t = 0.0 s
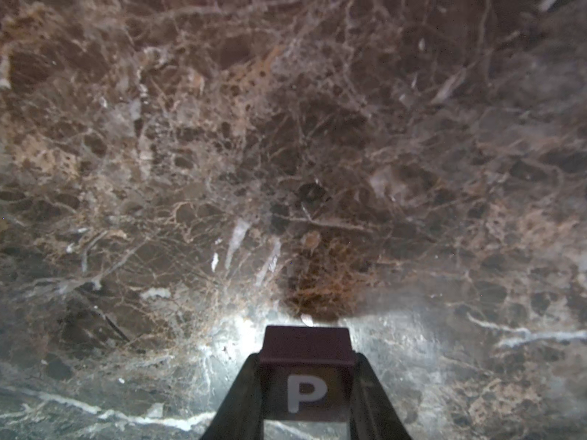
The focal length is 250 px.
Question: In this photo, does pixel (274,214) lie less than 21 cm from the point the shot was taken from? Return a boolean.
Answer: True

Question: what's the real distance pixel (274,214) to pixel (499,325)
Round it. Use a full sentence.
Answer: The vector from pixel (274,214) to pixel (499,325) has a length of 11 cm.

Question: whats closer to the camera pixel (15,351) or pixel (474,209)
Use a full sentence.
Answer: For pixel (15,351) versus pixel (474,209), closer to the camera is pixel (474,209).

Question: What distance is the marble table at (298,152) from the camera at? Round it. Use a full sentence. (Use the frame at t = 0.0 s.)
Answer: The camera is separated from the marble table at (298,152) by 10 cm.

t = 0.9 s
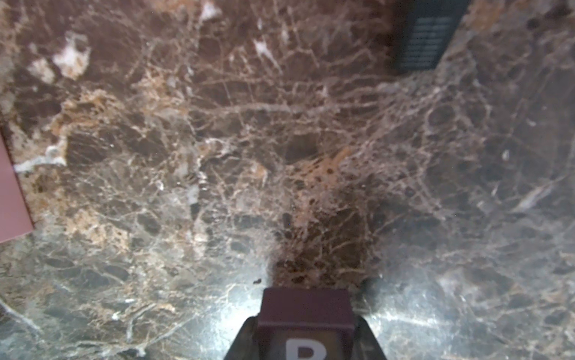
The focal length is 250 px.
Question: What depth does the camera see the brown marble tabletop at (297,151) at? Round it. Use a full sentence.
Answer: The depth of the brown marble tabletop at (297,151) is 9 cm.

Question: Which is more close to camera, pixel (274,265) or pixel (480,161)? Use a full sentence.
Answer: In the comparison between pixel (274,265) and pixel (480,161), the closer to the camera is pixel (480,161).

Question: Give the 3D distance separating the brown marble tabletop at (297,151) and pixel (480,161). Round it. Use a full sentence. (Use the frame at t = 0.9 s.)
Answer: The straight-line distance between the brown marble tabletop at (297,151) and pixel (480,161) is 6 cm.

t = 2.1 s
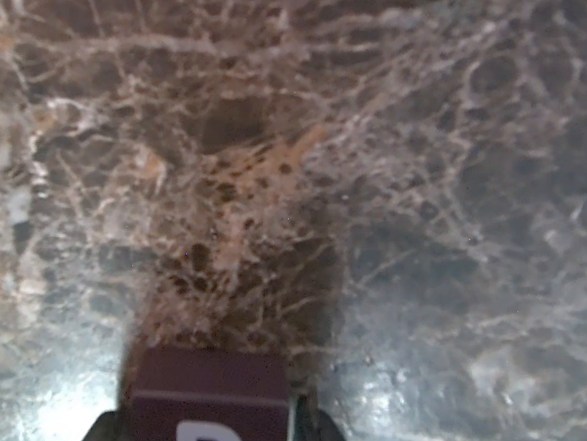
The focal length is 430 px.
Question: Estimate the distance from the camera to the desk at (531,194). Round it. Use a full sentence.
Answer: The distance from the camera to the desk at (531,194) is 9 cm.

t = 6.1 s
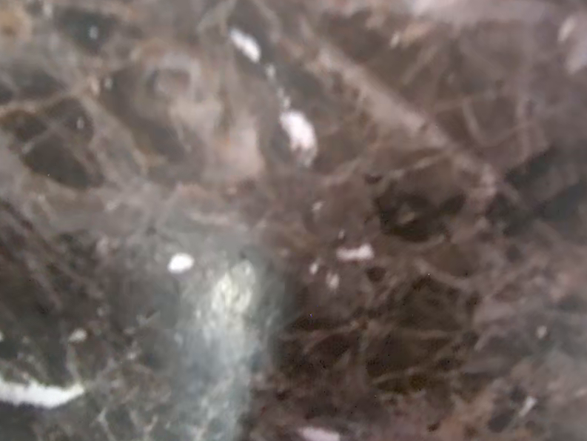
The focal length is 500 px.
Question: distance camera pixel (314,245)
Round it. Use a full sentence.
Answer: The distance between the lens and pixel (314,245) is 8 cm.

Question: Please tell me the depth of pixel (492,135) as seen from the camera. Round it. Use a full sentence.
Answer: From the viewpoint of this photo, pixel (492,135) is 7 cm away.

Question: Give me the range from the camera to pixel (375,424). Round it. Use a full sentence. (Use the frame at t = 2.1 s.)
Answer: Pixel (375,424) lies at roughly 10 cm from the camera.

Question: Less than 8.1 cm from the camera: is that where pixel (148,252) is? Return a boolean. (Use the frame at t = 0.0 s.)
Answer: False

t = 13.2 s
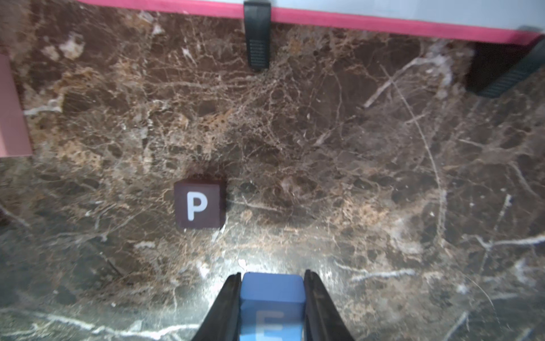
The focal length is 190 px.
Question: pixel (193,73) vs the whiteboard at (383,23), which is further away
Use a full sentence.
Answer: Comparing the whiteboard at (383,23) and pixel (193,73), the more distant object is pixel (193,73).

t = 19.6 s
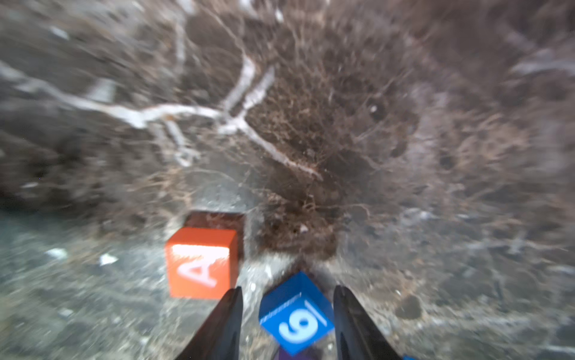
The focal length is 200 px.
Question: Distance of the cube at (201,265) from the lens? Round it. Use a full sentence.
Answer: The range from the camera to the cube at (201,265) is 9 cm.

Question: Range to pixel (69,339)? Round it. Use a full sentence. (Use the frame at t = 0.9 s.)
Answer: The camera's distance to pixel (69,339) comes out to 13 cm.

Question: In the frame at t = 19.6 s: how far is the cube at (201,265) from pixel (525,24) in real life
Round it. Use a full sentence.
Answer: The Euclidean distance from pixel (525,24) to the cube at (201,265) measures 17 cm.

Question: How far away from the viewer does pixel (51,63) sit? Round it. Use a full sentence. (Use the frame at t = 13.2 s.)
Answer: The distance between the lens and pixel (51,63) is 12 cm.

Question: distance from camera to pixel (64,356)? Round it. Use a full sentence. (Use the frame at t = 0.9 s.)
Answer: The estimated depth of pixel (64,356) from the camera is 14 cm.

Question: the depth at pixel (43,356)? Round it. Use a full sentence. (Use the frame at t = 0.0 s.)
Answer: The range from the camera to pixel (43,356) is 14 cm.

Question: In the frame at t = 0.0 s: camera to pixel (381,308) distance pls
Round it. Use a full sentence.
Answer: Measured from the camera, pixel (381,308) is 11 cm away.

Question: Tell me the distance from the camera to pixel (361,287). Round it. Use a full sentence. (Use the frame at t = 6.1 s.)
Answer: The camera depth at pixel (361,287) is 8 cm.

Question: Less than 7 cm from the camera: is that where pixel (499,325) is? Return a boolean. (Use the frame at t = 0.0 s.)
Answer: False

